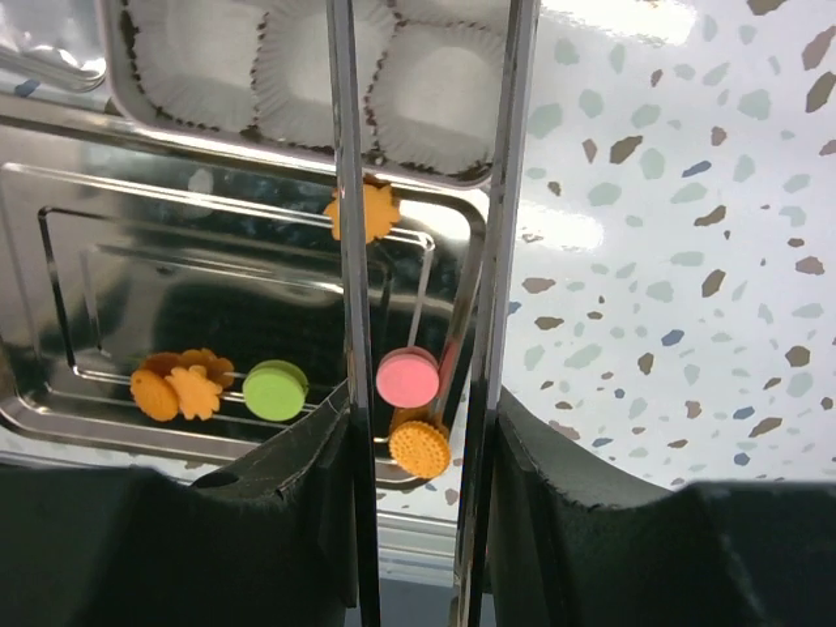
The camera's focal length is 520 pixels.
Is the tray seen at (128, 264) beyond where the jaws end up after a 10 inches advance along their pointing direction? Reply YES or NO. -> NO
to reach the tray seen at (128, 264) do the jaws go right? Reply YES or NO. -> NO
How far forward until the jaws are level with the orange flower cookie seen at (419, 447)? -> 3.6 inches
How far sideways must you move the gripper to be aligned with the orange flower cookie seen at (419, 447)? -> 0.2 inches left
